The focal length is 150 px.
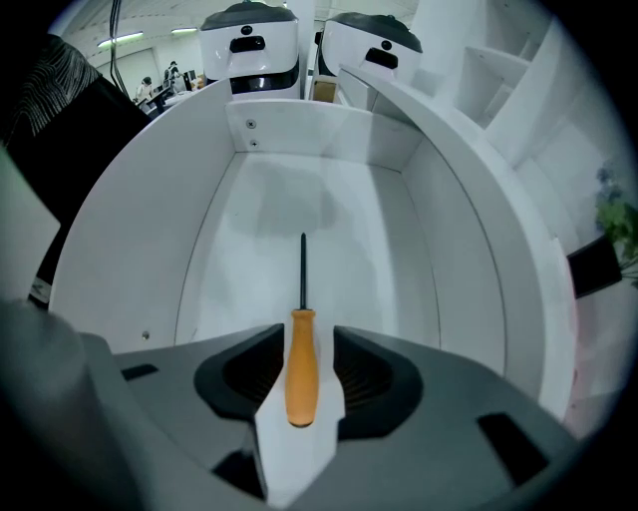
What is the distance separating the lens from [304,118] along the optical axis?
0.16 m

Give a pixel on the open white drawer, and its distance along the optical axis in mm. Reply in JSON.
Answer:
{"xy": [399, 240], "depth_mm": 171}

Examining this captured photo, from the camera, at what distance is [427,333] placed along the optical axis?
13.2 cm

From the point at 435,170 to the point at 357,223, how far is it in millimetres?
134

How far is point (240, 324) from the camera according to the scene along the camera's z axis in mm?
125

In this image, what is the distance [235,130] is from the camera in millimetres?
169

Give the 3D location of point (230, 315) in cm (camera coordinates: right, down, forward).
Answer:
(-7.6, 5.8, 12.6)

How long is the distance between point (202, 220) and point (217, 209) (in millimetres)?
23

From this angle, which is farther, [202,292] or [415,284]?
[415,284]

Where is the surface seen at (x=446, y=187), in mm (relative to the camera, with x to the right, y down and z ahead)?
(163, -82, 137)

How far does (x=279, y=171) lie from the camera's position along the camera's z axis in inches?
7.64

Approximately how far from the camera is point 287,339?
0.13 meters

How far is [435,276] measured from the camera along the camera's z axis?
0.508ft

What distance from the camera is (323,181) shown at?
194 millimetres

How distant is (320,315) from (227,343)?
88mm

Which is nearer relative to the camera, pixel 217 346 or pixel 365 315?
pixel 217 346

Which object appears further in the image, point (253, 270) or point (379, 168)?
point (379, 168)

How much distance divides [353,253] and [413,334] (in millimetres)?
112
